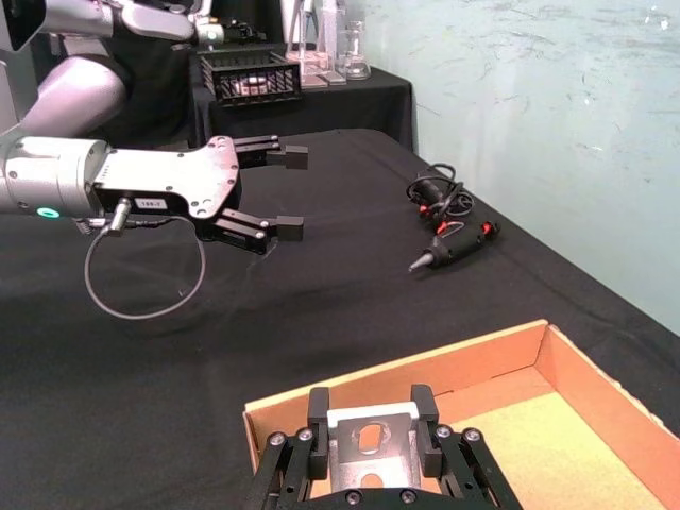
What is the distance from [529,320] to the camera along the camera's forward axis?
1.125 feet

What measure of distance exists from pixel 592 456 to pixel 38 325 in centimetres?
41.4

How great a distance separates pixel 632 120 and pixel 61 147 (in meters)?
0.712

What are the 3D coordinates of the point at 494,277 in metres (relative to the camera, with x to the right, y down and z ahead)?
(0.146, 0.020, 0.392)

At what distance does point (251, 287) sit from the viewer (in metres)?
0.383

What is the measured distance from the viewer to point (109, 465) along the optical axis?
0.243 meters

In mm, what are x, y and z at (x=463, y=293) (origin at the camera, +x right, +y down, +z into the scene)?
(111, 34, 374)

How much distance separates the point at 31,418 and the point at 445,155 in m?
1.041

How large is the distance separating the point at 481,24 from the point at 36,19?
0.875 metres

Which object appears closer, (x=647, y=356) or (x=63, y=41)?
(x=647, y=356)

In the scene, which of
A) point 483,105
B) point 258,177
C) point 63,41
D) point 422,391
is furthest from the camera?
point 63,41

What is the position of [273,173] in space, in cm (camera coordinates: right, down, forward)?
(-9.4, -11.9, 60.3)

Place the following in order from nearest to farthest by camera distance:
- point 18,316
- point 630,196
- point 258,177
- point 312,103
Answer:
1. point 18,316
2. point 258,177
3. point 630,196
4. point 312,103

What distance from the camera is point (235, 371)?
302 mm

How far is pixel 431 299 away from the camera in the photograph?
0.368 m

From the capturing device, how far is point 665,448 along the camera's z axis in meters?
0.215

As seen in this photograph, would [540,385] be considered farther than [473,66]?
No

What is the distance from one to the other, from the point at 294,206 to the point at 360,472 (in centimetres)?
39.9

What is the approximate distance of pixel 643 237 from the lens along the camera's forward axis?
627mm

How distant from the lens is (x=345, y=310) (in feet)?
1.166

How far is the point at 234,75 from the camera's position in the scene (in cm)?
97.6

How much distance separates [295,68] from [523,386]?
37.19 inches

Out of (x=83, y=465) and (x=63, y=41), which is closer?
(x=83, y=465)
